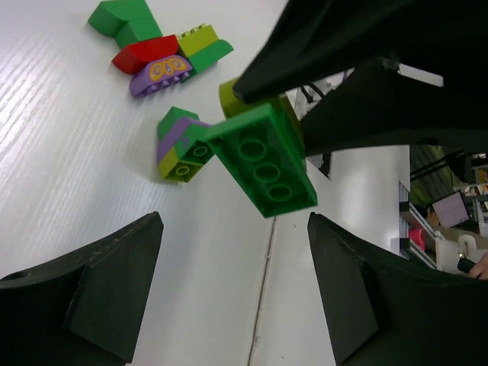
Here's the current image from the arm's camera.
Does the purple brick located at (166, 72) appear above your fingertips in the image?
yes

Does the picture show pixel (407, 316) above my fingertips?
no

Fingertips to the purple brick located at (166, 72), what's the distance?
0.204 metres

